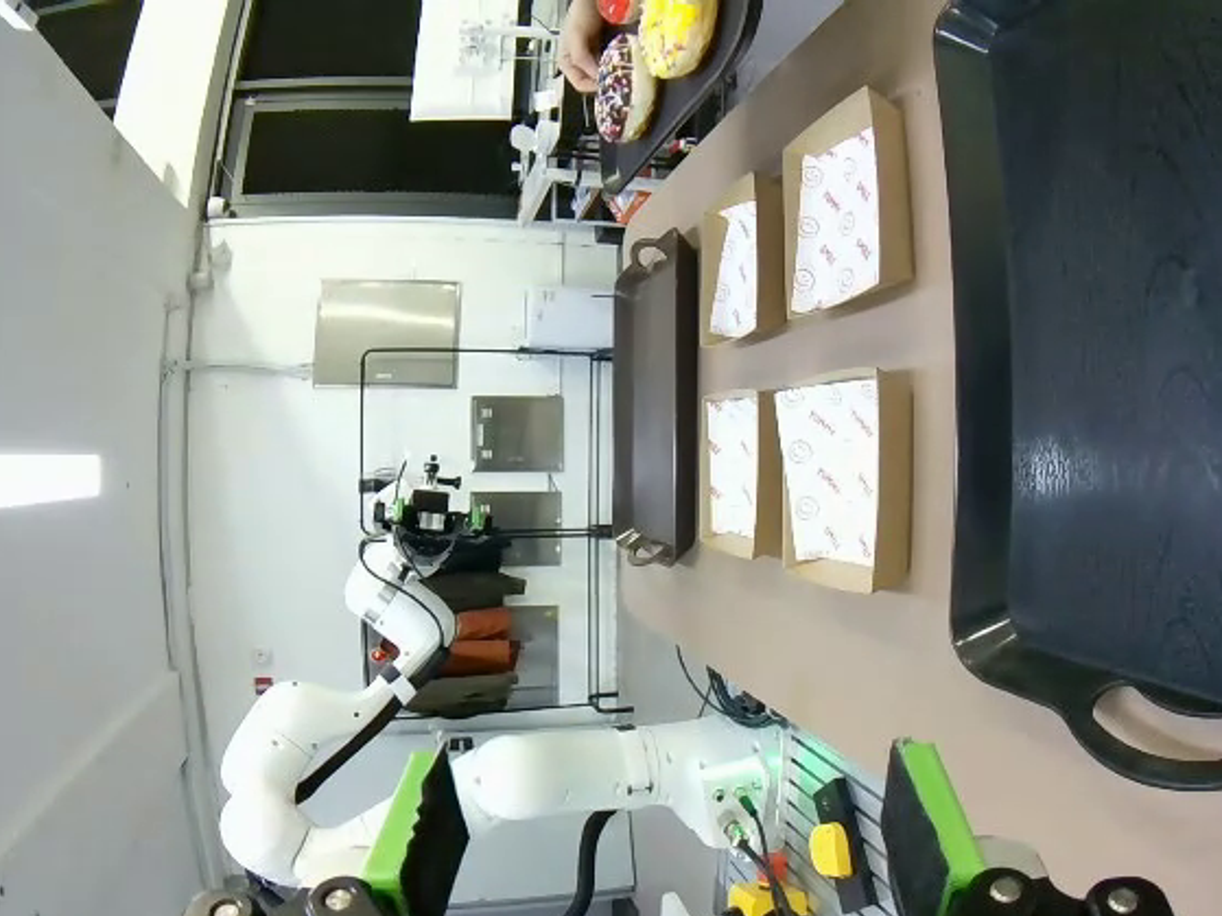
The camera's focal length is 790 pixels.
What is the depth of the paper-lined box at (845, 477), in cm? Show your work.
Physical size ~ 14.6 cm
Edge pixels: (842, 373), (849, 589)
Apparent size = sqrt((849 - 842)**2 + (589 - 373)**2) = 216 px
Distance from the camera = focal length * physical size / apparent size = 790 * 14.6 / 216 = 53.4 cm
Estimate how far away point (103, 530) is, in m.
2.681
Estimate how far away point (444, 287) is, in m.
4.041
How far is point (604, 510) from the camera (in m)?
4.411
